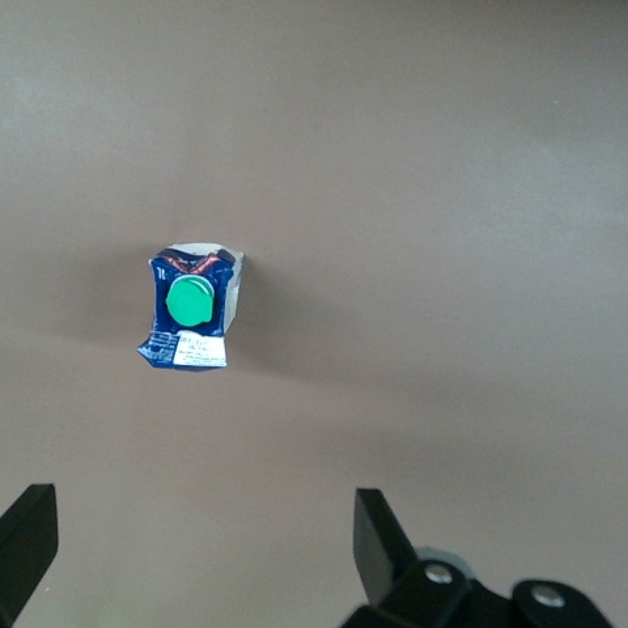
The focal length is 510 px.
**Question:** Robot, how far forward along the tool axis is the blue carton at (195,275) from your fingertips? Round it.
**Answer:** 0.19 m

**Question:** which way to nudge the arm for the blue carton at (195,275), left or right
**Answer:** left

